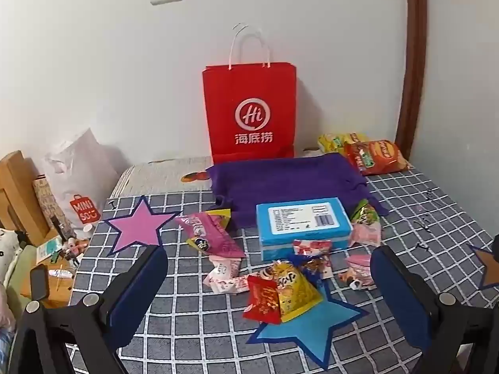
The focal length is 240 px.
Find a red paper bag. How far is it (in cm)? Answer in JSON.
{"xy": [250, 100], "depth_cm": 56.3}
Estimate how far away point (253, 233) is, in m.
0.456
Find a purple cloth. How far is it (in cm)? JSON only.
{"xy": [246, 184], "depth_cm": 59.2}
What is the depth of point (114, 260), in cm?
37.0
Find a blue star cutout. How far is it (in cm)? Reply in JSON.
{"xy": [312, 330], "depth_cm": 28.3}
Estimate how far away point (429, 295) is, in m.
0.064
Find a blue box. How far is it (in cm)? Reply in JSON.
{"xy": [309, 220], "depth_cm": 40.4}
